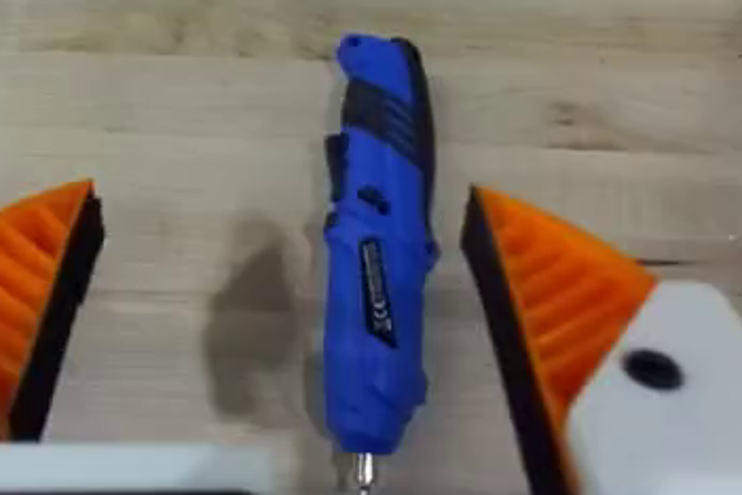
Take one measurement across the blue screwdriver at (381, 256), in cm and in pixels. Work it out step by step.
Physical span ≈ 20.0 cm
Edges: (381, 39), (381, 455)
Span in pixels = 455 - 39 = 416 px
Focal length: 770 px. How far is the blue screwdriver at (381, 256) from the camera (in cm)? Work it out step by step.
Depth = focal length · physical span / span in pixels = 770 · 20.0 / 416 = 37.0 cm
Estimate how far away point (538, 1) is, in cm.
43.4
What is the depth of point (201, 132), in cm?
42.6
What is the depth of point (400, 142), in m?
0.381
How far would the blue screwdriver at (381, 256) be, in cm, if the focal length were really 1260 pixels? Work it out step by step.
Depth = focal length · physical span / span in pixels = 1260 · 20.0 / 416 = 60.6 cm
